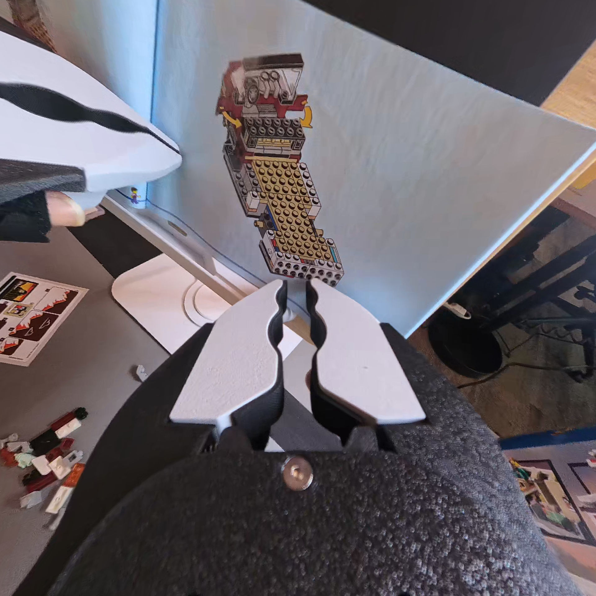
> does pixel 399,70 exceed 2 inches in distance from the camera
yes
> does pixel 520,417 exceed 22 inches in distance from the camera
yes
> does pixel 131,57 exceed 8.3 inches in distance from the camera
no
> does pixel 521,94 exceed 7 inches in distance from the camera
no
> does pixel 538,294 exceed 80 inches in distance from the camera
no
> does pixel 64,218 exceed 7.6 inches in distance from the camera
no
